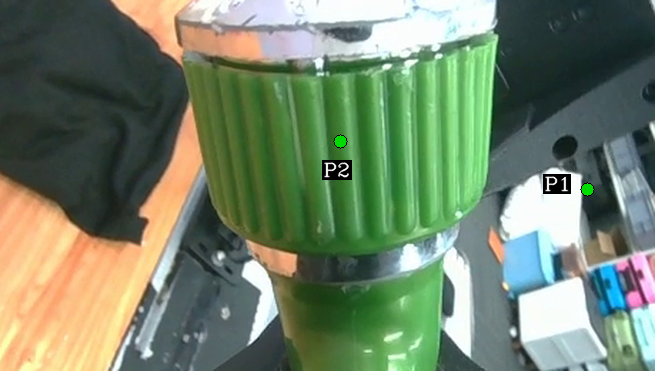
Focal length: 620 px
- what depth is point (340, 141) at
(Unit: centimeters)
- 6.8 cm
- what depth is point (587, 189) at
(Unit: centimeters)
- 465.5 cm
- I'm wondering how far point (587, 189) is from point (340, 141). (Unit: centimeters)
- 500.7 cm
